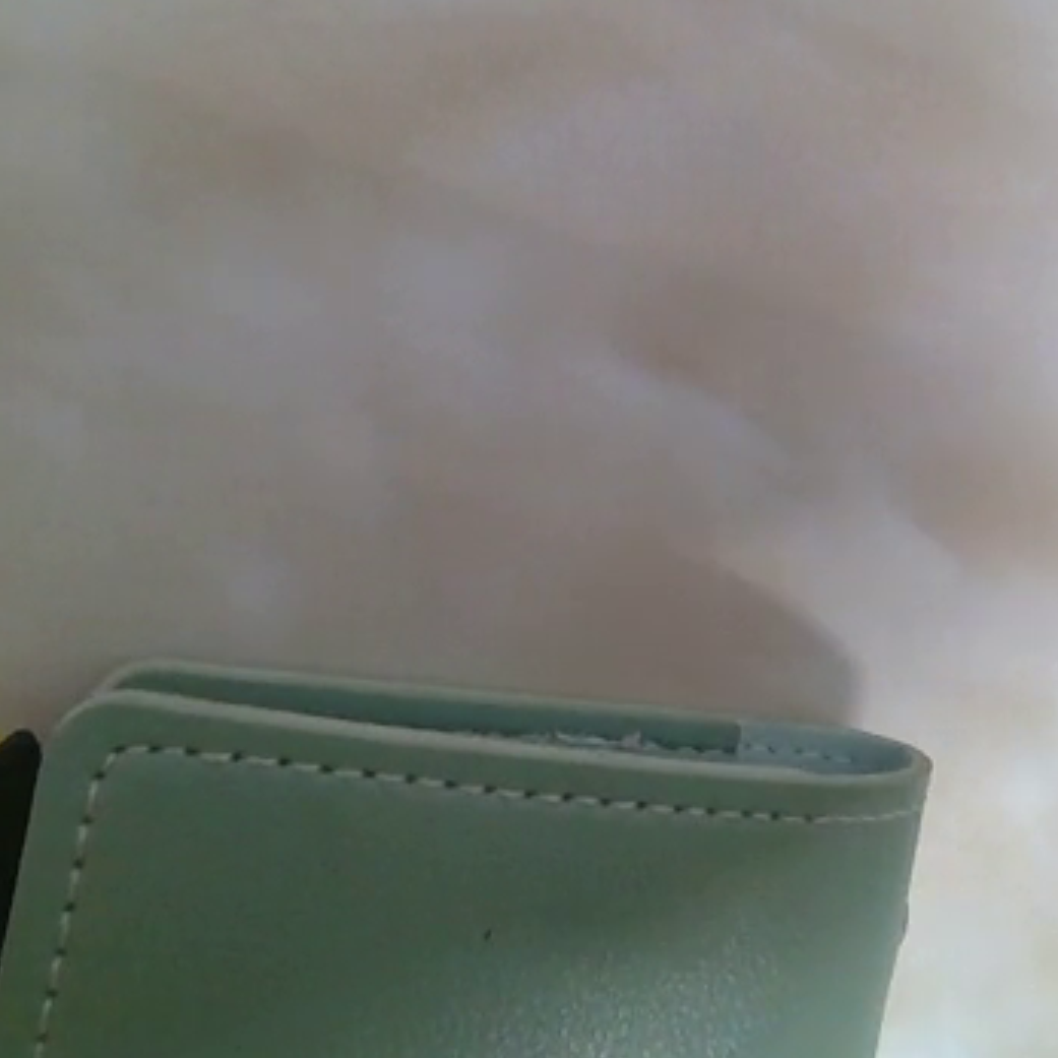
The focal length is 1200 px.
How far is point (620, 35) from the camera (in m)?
0.108
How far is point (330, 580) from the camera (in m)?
0.102
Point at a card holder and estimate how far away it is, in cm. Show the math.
Pixel: (297, 882)
Edge pixels: (19, 878), (907, 878)
Size in the image = 907 - 19 = 888 px
Physical size ≈ 6.4 cm
Distance from the camera = focal length × physical size / size in the image = 1200 × 6.4 / 888 = 8.6 cm
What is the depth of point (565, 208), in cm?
10.7
